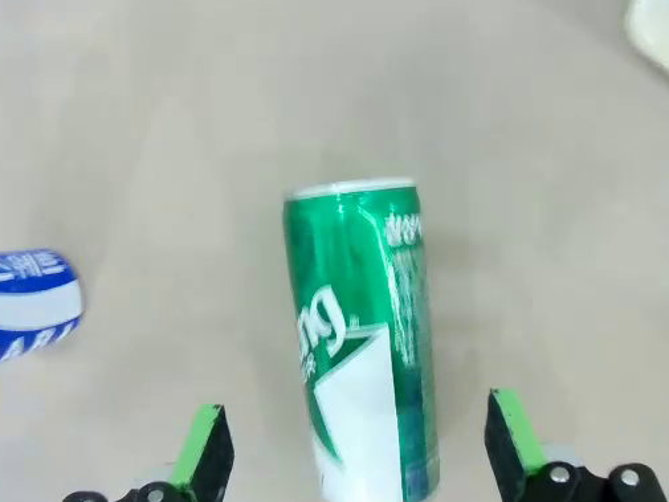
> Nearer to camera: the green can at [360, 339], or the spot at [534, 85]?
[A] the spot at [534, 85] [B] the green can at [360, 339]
[B]
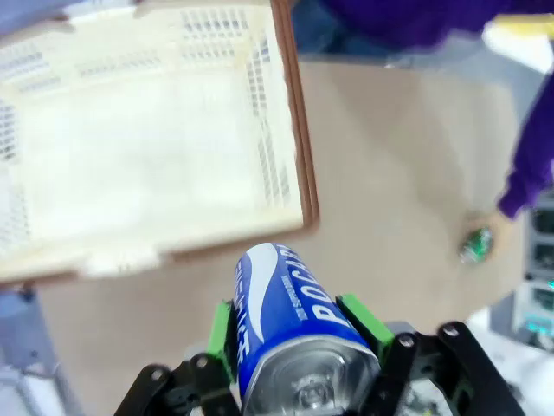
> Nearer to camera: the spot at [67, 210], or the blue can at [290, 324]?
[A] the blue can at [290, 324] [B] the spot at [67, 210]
[A]
